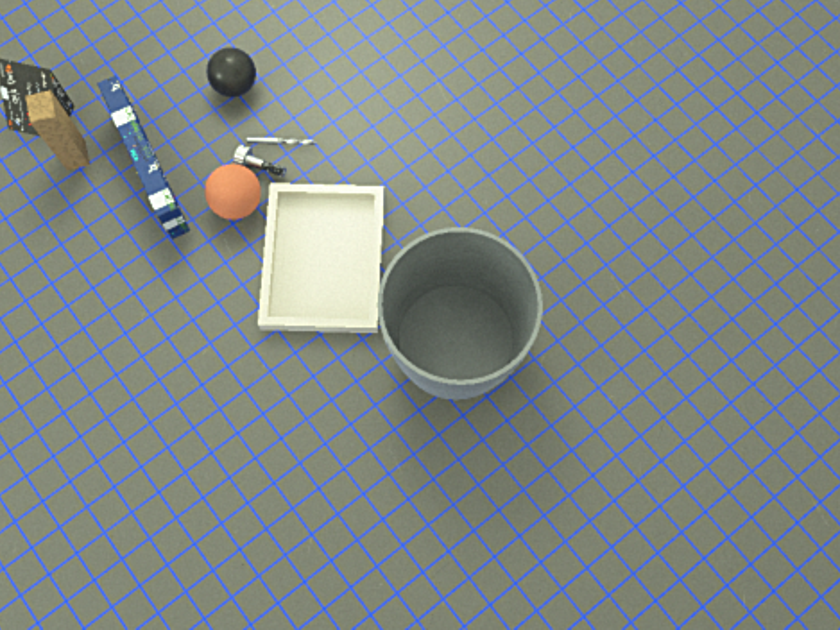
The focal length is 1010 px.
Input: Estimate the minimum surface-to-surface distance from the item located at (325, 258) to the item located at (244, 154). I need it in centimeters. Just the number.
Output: 0.8
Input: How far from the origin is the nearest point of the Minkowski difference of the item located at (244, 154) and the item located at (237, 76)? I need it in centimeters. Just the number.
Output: 4.3
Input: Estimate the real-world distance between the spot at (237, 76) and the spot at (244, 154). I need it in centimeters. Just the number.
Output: 6.4
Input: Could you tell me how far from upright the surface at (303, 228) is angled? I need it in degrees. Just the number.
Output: 90
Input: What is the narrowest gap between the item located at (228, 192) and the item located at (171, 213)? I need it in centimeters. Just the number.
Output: 2.1
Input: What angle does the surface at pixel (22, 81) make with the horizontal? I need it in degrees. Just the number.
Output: 60
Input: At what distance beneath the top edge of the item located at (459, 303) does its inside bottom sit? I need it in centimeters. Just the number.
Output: 8.8
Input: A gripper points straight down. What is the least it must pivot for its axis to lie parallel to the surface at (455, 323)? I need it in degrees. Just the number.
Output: 90
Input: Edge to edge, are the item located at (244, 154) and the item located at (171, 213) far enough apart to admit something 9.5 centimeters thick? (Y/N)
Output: N
